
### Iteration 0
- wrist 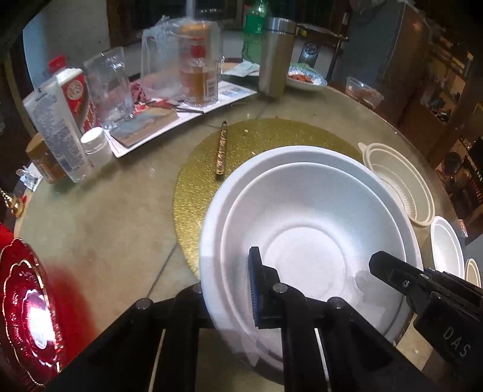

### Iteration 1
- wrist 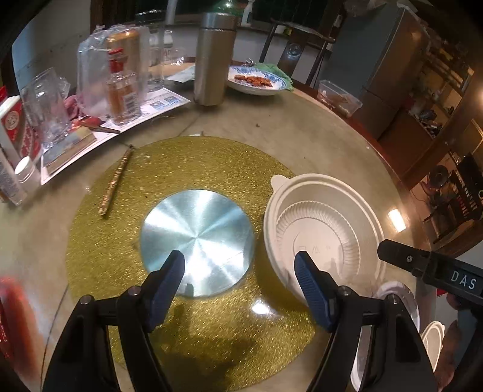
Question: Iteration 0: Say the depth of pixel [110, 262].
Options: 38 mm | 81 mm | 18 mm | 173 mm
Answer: 173 mm

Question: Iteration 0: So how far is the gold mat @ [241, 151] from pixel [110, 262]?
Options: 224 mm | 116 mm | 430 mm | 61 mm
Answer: 224 mm

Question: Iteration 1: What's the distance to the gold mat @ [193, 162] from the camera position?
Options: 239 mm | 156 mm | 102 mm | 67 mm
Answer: 239 mm

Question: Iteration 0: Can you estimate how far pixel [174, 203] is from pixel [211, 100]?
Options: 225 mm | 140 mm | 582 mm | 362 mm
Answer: 225 mm

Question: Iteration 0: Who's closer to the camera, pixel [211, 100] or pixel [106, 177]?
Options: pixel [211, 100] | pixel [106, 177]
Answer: pixel [106, 177]

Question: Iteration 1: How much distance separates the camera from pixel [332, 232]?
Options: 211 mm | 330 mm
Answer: 211 mm

